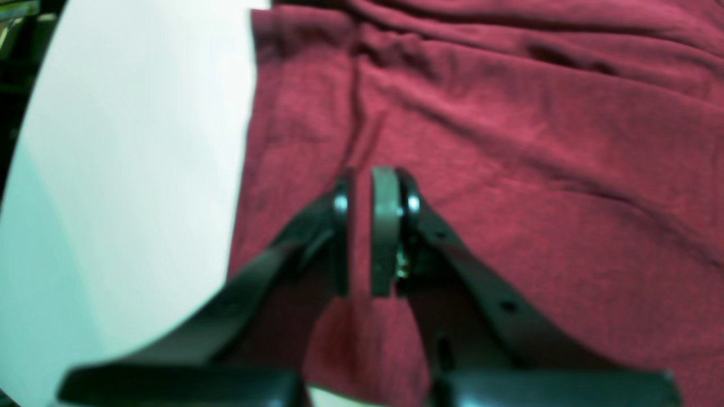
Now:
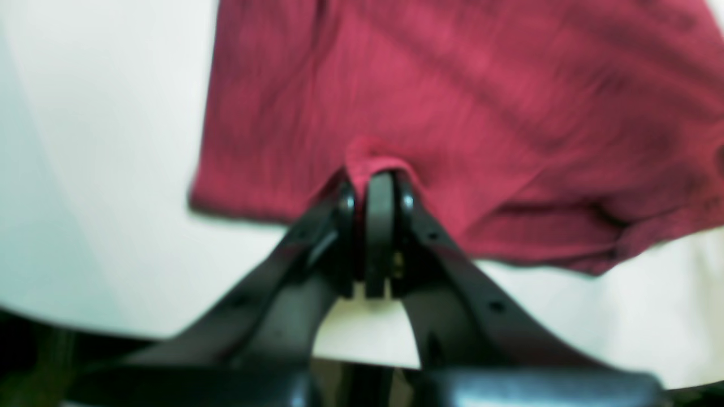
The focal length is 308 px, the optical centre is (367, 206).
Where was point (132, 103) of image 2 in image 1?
[156, 253]
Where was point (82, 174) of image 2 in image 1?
[111, 330]
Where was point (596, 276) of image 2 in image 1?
out of view
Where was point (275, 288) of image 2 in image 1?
on the gripper
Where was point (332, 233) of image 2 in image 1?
on the gripper
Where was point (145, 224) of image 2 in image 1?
hidden
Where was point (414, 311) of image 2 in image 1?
on the gripper
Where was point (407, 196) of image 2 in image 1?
on the gripper
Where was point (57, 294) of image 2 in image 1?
out of view
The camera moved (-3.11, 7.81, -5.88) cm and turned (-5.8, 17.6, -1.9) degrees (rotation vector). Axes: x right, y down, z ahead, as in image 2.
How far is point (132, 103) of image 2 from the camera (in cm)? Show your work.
In image 1: (156, 253)
Lens distortion: small
Corrected for the turn = (156, 253) rotated by (5.8, -17.6, 1.9) degrees = (-25, 220)
Disparity in x = -25 - 132 = -157 px
Pixels from centre = -25 - 367 = -392 px
Depth = (focal length * move right - pixels from centre * move ahead) / disparity = (308 * (-3.11) - (-392) * (-5.88)) / (-157) = (-957.88 - 2304.96) / (-157) = -3262.84 / (-157) = 20.8 cm
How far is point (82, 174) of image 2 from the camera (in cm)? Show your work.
In image 1: (111, 330)
Lens distortion: small
Corrected for the turn = (111, 330) rotated by (5.8, -17.6, 1.9) degrees = (-99, 324)
Disparity in x = -99 - 82 = -181 px
Pixels from centre = -99 - 367 = -466 px
Depth = (focal length * move right - pixels from centre * move ahead) / disparity = (308 * (-3.11) - (-466) * (-5.88)) / (-181) = (-957.88 - 2740.08) / (-181) = -3697.96 / (-181) = 20.4 cm
